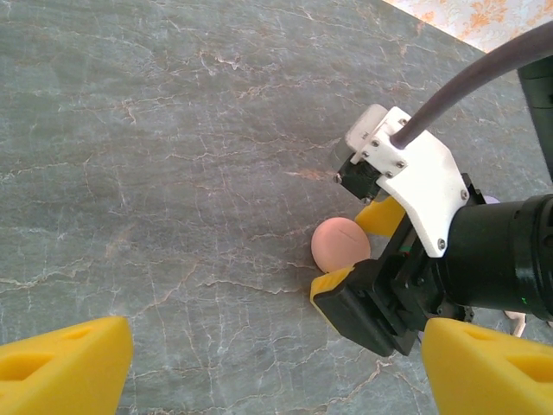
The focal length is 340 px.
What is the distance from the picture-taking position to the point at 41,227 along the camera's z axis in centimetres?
20.6

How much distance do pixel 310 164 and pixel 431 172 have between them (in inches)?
5.48

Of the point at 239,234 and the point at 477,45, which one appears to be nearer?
the point at 239,234

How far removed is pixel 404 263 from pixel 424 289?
1.6 cm

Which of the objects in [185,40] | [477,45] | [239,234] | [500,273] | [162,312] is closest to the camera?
[500,273]

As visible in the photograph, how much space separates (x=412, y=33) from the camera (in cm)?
46.2

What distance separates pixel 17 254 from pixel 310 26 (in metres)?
0.354

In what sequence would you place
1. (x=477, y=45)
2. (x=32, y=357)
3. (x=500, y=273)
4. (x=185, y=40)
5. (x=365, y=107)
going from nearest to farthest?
(x=32, y=357) → (x=500, y=273) → (x=185, y=40) → (x=365, y=107) → (x=477, y=45)

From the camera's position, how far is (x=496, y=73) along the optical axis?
10.2 cm

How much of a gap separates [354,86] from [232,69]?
0.140 meters

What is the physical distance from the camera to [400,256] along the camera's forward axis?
0.609 feet

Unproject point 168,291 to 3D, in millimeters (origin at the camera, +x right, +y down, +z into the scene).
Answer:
(-68, 54, 220)

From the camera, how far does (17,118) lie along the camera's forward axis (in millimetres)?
224

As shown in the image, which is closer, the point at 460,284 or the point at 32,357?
the point at 32,357

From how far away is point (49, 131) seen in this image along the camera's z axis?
9.02 inches

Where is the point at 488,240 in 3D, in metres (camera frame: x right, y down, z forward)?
(0.105, 0.016, 0.164)

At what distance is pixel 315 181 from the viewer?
30.0cm

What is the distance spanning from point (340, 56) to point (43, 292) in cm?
35.5

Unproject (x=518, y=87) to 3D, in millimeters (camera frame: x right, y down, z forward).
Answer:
(383, -188, 524)

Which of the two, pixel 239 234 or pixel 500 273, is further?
pixel 239 234

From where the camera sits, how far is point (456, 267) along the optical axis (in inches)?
6.90

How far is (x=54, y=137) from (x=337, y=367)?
25.5cm

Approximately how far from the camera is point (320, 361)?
0.793 feet
